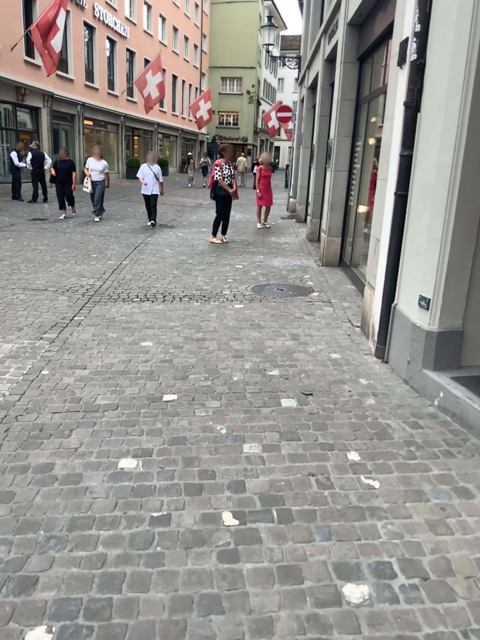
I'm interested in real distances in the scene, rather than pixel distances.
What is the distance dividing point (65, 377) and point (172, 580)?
1964 mm

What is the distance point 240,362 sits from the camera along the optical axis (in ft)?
12.5

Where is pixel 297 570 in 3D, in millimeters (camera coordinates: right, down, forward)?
(204, 897, 1853)

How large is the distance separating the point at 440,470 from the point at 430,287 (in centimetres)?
117

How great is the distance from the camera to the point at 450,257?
3.01 meters

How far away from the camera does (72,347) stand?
4035 mm

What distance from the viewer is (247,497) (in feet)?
7.36

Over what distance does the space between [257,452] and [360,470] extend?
49cm

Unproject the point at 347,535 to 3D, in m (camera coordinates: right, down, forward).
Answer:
(0.41, 0.84, 2.02)

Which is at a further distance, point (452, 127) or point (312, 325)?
point (312, 325)

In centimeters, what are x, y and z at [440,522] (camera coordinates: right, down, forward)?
(79, 83, 210)

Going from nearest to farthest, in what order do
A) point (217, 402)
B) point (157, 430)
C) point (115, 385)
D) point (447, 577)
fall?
point (447, 577) → point (157, 430) → point (217, 402) → point (115, 385)

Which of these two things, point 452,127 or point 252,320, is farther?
point 252,320

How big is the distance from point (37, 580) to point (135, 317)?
3.15 metres

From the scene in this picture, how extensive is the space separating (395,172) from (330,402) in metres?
1.65

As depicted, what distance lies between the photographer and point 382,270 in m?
3.88

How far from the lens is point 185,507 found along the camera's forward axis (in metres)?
2.18

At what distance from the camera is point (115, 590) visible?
1759 mm

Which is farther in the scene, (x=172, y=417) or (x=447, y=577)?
(x=172, y=417)

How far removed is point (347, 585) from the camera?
1.78 meters

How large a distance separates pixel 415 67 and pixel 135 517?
312 cm

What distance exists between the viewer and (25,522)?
6.83 ft

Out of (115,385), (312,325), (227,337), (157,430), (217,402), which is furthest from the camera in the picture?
(312,325)
